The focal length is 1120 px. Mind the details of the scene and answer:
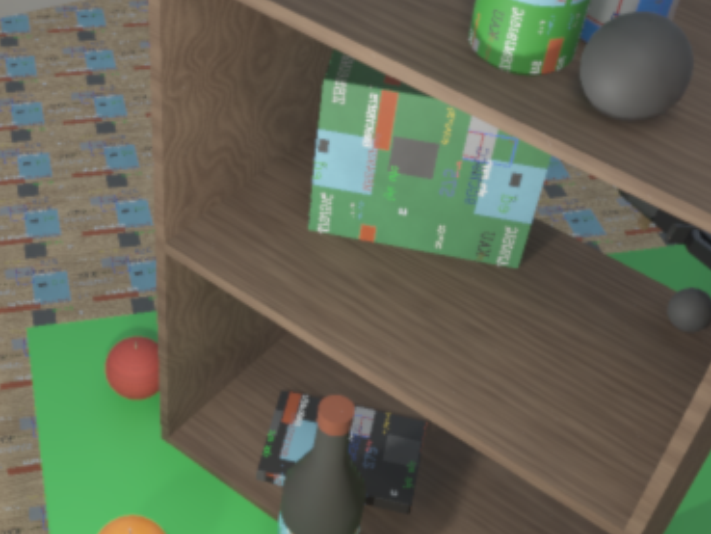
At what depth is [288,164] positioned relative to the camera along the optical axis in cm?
113.4

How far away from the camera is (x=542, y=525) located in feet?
3.973

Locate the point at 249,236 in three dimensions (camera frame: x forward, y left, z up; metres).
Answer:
(1.052, 0.100, 0.029)

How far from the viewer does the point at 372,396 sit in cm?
131.4

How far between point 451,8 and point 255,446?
60.9 centimetres

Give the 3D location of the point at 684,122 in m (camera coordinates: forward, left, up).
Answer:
(0.733, -0.209, 0.091)

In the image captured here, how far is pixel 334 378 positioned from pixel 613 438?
18.38 inches

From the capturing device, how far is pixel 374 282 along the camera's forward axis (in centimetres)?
102.5

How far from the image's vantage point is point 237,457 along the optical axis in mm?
1228

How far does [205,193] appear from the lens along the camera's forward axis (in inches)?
41.36

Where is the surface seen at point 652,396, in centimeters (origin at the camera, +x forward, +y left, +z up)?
(96.2, -25.1, -11.0)

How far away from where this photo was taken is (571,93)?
74.3 centimetres

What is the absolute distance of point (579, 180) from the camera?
277.0 centimetres

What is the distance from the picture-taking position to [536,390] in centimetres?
95.2
